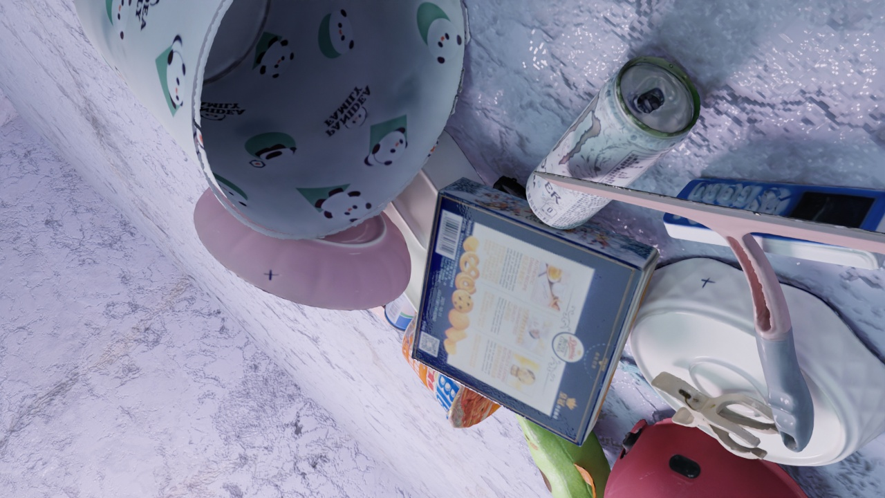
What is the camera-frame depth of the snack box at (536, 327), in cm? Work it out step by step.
Opposite edges: (425, 261), (628, 337)
Actual size across the line of sight ≈ 18.7 cm
Size in the image = sqrt((628 - 425)^2 + (337 - 261)^2) = 217 px
Focal length ≈ 630 px
Depth = focal length * actual size / size in the image = 630 * 18.7 / 217 = 54.3 cm
